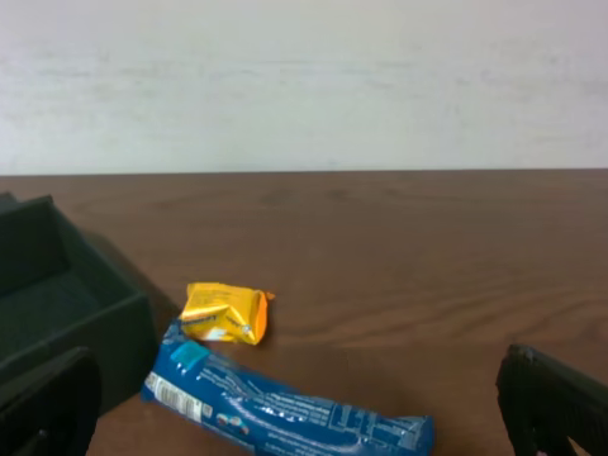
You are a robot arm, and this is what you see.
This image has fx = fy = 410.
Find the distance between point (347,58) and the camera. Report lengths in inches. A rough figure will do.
About 21 inches

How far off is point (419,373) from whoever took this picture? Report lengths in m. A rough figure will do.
About 0.30 metres

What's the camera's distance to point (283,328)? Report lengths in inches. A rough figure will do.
About 13 inches

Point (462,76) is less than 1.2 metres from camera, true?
Yes

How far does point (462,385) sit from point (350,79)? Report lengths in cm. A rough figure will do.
About 41 centimetres

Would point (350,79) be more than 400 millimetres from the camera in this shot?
Yes

